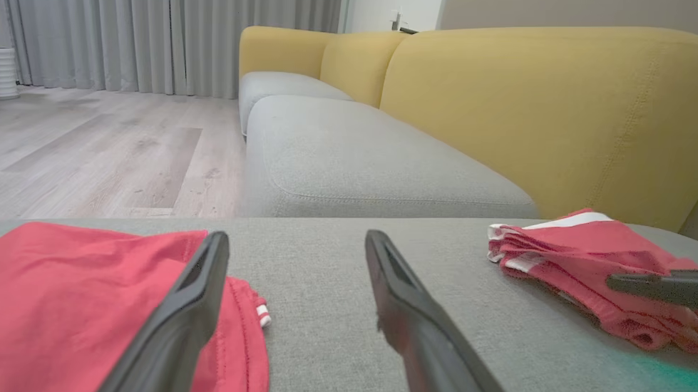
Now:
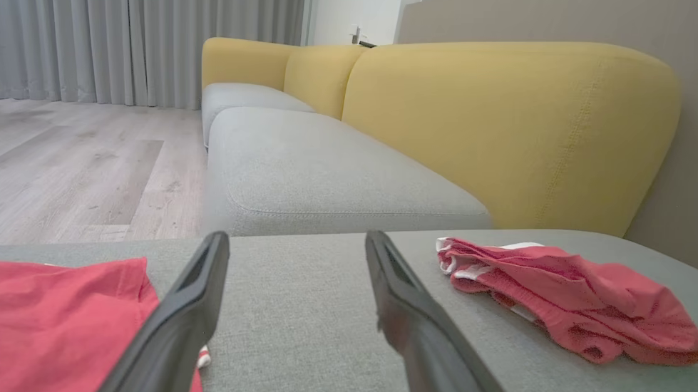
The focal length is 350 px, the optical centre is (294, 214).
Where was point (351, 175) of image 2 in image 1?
[392, 162]
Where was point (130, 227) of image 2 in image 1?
[173, 210]
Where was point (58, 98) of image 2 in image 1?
[102, 87]
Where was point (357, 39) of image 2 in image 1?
[397, 25]
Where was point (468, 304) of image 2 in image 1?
[514, 287]
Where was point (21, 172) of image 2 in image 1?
[71, 157]
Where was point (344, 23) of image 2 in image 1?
[383, 9]
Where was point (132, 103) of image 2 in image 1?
[171, 92]
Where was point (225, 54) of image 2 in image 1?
[263, 43]
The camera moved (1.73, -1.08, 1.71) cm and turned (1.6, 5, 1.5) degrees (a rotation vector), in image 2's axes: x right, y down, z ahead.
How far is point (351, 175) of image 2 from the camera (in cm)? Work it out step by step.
In image 1: (392, 162)
Lens distortion: small
Without the rotation = (392, 162) rotated by (-1.6, -5, -1.5) degrees = (358, 171)
Shift in x = 358 - 351 = 7 px, too small to triangulate
Estimated depth ≈ 70.1 cm
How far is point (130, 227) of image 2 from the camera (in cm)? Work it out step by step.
In image 1: (173, 210)
Lens distortion: small
Without the rotation = (173, 210) rotated by (-1.6, -5, -1.5) degrees = (138, 224)
Shift in x = 138 - 130 = 8 px, too small to triangulate
Estimated depth ≈ 114.1 cm
